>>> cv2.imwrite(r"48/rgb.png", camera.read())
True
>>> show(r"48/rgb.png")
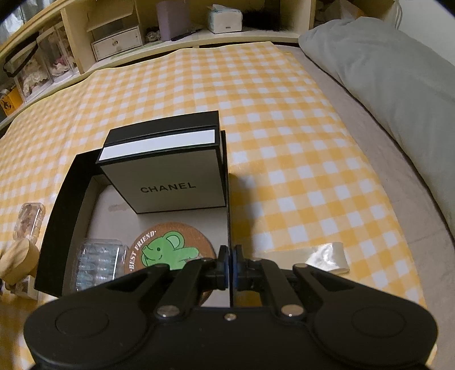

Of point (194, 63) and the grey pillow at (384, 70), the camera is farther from point (194, 63).
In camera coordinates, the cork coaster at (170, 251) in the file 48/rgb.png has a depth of 19.6cm.
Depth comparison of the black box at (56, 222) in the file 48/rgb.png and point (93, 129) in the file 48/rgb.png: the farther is point (93, 129) in the file 48/rgb.png.
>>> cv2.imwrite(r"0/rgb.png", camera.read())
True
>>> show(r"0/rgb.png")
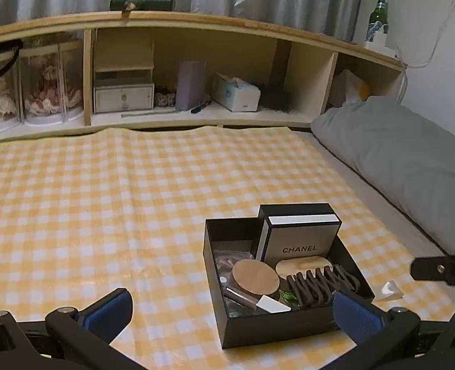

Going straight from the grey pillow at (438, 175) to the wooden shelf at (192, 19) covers 66.5cm.
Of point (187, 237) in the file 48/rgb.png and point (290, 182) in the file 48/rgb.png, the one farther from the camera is point (290, 182) in the file 48/rgb.png.
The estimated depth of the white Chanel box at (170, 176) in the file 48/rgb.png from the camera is 17.8cm.
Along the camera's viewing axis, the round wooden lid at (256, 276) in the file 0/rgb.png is 38.0cm out.
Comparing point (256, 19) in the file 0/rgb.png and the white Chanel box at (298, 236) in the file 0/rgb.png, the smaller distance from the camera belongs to the white Chanel box at (298, 236) in the file 0/rgb.png.
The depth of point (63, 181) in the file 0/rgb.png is 52.3cm.
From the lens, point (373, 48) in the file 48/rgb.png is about 28.3cm away.
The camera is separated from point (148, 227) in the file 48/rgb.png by 21.9cm.
